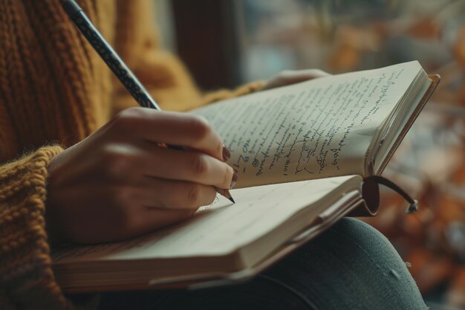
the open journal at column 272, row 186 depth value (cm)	52.0
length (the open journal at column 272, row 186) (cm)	26.0
